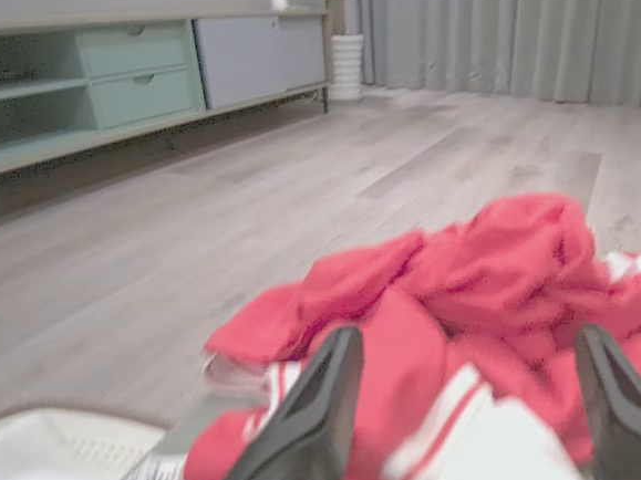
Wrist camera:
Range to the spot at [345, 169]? 2.09 meters
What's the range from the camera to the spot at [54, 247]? 1.57 meters
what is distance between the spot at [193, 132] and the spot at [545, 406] 2.67 meters
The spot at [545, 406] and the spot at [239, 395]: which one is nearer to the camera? the spot at [545, 406]
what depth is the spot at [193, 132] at 2.76 meters
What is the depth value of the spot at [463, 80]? 3.74 meters
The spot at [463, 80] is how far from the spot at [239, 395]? 3.76 meters
